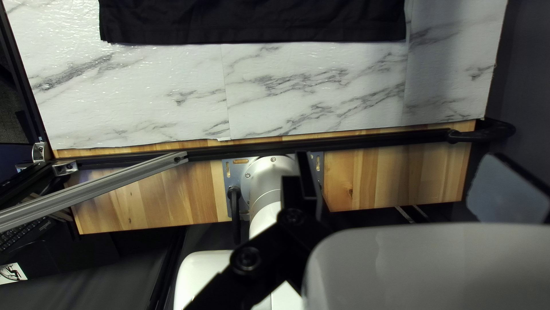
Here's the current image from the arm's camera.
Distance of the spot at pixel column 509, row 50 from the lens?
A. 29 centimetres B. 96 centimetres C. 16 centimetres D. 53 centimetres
D
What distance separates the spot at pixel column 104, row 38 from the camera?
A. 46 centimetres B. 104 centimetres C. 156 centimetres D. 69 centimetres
A
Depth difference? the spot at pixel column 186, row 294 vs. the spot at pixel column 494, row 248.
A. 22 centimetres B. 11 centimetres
A
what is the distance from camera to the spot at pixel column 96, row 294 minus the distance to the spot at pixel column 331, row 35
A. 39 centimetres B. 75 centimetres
A
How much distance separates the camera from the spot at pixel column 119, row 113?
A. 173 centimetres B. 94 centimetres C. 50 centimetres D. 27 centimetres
C
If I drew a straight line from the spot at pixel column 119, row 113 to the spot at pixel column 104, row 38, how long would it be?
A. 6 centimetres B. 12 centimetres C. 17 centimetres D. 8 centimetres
B
